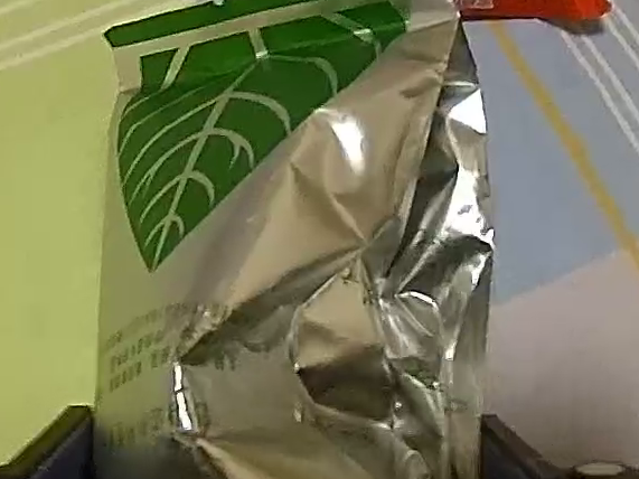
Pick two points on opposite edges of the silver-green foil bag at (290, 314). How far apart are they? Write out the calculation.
True span ≈ 6.3 cm
Opposite edges: (101, 317), (487, 311)
Span in the image = √((487 - 101)² + (317 - 311)²) = 386 px
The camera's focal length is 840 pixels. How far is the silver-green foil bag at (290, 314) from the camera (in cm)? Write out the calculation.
Depth = focal length · true span / span in the image = 840 · 6.3 / 386 = 13.7 cm
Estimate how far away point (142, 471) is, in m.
0.122
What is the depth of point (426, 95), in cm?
14.2
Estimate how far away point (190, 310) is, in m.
0.124
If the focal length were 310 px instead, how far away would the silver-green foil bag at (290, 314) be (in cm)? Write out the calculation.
Depth = focal length · true span / span in the image = 310 · 6.3 / 386 = 5.1 cm
